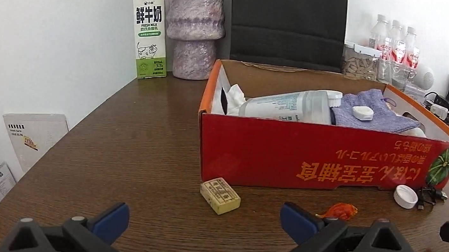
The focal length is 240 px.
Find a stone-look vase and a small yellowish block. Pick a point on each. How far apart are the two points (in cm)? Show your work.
Stone-look vase: pixel (195, 25), depth: about 44.9 cm
Small yellowish block: pixel (221, 196), depth: about 18.9 cm
Difference in the image plane: about 29.3 cm
Depth difference = 44.9 - 18.9 = 26.0 cm
Distance = sqrt(difference in the image plane^2 + depth difference^2) = sqrt(29.3^2 + 26.0^2) = 39.2 cm
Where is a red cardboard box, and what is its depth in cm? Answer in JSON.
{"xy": [302, 155], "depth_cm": 18.8}
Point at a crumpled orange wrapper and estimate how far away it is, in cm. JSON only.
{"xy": [339, 211], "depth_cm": 17.0}
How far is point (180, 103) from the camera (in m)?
0.399
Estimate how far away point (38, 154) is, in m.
0.866
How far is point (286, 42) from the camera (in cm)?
45.3
